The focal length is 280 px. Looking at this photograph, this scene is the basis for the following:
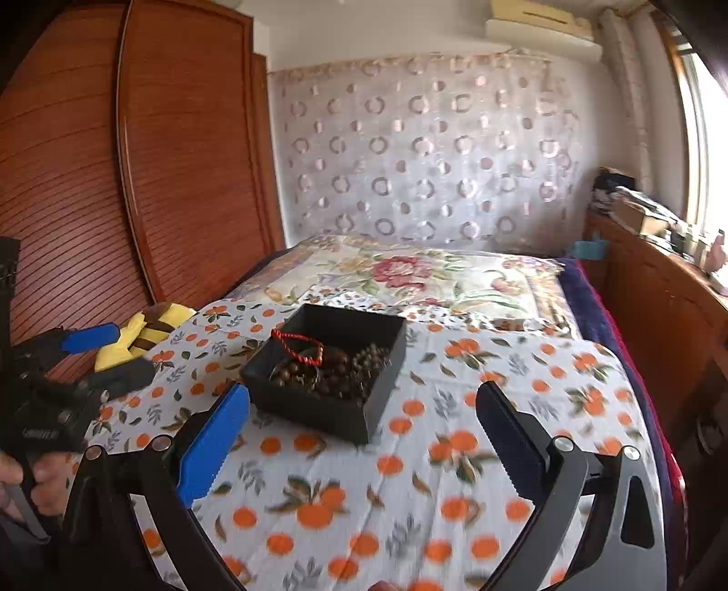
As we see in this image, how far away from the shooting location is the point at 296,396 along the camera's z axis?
0.22m

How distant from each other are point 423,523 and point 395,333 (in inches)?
7.64

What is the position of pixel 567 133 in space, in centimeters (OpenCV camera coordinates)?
(144.5, -122.4, 128.4)

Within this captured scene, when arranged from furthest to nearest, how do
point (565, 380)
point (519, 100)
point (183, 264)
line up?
point (519, 100), point (183, 264), point (565, 380)

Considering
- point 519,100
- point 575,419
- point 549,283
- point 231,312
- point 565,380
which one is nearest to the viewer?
point 575,419

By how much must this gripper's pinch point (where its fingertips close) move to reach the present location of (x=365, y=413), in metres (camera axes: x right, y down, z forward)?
(0.001, 0.042, 0.068)

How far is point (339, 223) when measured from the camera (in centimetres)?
222.7

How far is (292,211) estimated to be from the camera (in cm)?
227.3

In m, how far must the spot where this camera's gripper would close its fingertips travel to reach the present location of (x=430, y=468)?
0.13

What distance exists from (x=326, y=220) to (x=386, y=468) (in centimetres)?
223.5

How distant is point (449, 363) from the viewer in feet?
1.00

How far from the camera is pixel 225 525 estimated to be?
153mm

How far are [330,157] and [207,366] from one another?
2053mm

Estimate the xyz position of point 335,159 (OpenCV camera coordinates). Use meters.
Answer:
(-0.213, -1.144, 1.962)

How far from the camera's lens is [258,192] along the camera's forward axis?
124.0 centimetres

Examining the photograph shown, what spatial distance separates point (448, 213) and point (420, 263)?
93.7cm

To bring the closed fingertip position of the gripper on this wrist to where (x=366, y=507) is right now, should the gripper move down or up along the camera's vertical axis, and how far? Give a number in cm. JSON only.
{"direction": "down", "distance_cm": 11.6}

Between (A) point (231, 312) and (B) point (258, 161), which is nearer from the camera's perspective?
(A) point (231, 312)

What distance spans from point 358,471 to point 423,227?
204.3cm

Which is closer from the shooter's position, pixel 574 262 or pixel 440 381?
pixel 440 381

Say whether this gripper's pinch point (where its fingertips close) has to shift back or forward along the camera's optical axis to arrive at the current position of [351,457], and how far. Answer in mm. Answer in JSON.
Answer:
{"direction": "forward", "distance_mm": 86}

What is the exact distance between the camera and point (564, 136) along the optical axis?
51.42 inches

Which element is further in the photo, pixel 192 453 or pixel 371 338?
pixel 371 338

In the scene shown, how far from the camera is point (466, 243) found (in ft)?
6.57

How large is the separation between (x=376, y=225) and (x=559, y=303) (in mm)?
1555

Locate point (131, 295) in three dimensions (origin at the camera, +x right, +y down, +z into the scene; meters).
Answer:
(-0.768, -0.037, 0.699)

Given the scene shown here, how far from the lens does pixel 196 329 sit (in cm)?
40.7
